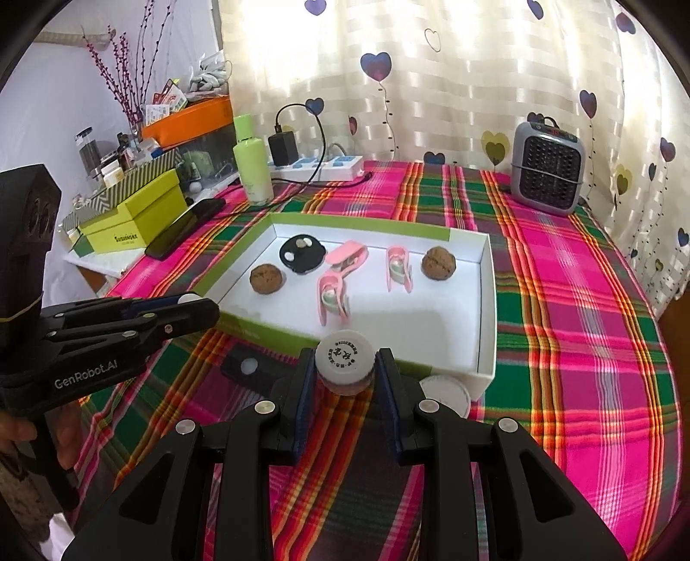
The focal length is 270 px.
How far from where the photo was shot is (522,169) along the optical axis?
0.947ft

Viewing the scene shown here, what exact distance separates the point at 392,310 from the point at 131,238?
19.08 inches

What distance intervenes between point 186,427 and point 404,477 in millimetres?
122

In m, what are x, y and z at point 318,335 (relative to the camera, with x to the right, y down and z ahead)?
(-0.019, 0.035, 0.205)

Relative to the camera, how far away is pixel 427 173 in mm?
432

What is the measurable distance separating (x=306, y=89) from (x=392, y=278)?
515 millimetres

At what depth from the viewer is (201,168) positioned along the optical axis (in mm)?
530

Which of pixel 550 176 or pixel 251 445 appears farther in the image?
pixel 550 176

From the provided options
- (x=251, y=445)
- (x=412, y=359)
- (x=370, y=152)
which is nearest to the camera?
(x=251, y=445)

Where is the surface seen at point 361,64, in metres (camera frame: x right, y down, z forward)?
(0.036, -0.436, 0.375)

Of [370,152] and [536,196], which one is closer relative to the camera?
[536,196]

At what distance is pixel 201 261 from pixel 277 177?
24.6cm

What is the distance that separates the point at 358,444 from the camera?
14.2 cm

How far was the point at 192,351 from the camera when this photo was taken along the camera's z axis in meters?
0.21

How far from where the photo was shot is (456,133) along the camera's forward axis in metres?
0.44

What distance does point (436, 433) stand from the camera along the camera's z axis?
6.5 cm

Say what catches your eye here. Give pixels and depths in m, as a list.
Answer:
- small bottle (344, 358): 0.113 m

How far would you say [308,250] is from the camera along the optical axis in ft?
0.86
